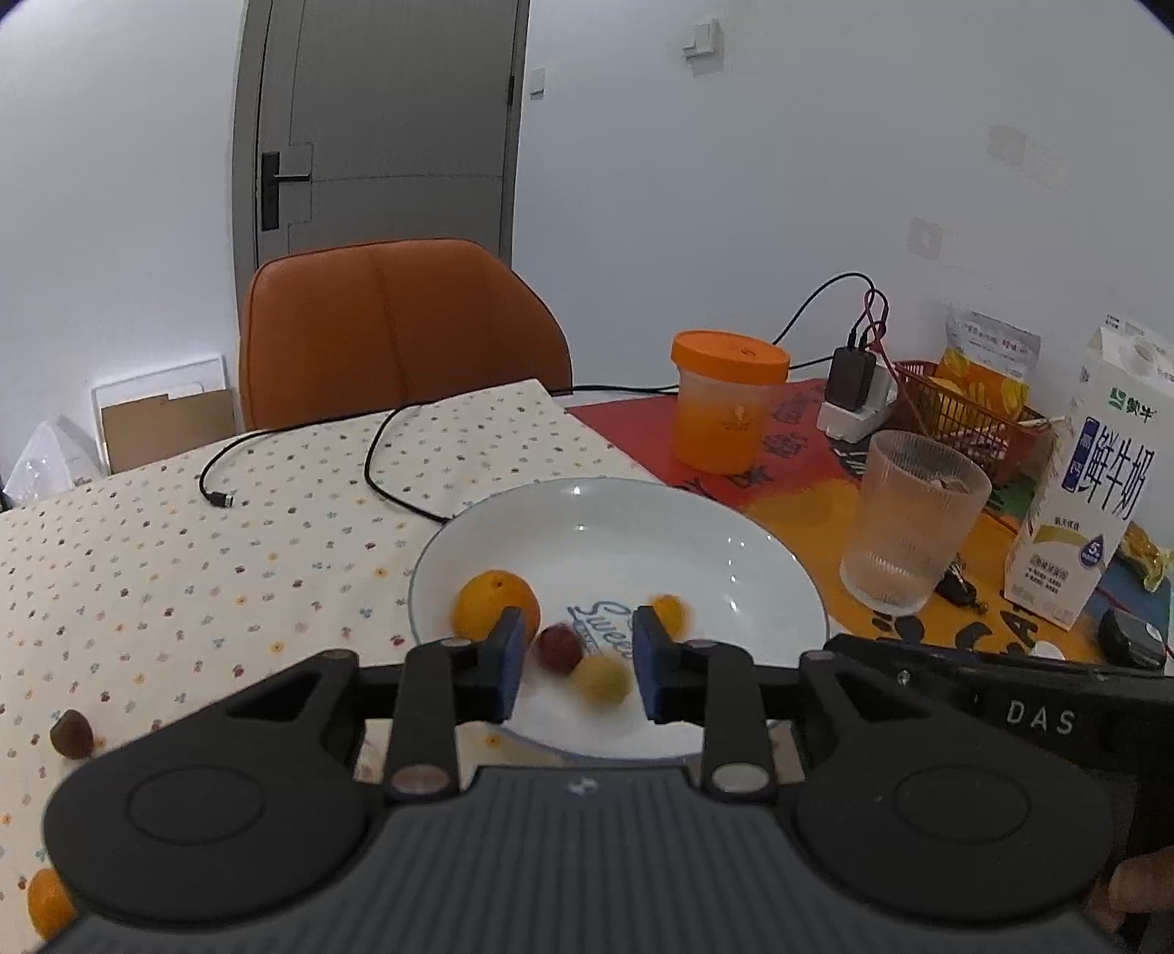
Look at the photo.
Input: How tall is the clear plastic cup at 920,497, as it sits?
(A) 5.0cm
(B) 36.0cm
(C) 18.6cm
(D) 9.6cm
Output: D
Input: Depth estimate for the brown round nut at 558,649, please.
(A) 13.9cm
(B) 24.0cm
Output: B
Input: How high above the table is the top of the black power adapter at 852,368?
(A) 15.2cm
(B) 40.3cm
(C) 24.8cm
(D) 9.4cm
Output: D
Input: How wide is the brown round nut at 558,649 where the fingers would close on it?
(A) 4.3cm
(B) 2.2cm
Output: B
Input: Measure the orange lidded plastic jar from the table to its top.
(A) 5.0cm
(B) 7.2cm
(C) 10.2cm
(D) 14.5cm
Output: C
